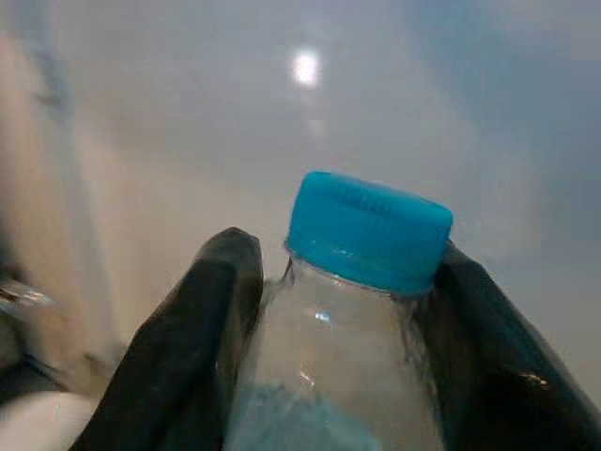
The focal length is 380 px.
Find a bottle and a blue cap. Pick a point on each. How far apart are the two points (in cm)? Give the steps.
Bottle: pixel (345, 349), depth ≈ 7.5 cm
Blue cap: pixel (370, 234), depth ≈ 7.1 cm
Offset in the image plane ≈ 2.4 cm
Depth offset = 7.5 − 7.1 = 0.4 cm
Straight-line distance = √(offset in the image plane² + depth offset²) = √(2.4² + 0.4²) = 2.4 cm
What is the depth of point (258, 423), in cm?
7.4
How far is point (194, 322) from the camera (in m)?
0.061
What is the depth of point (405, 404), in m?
0.074
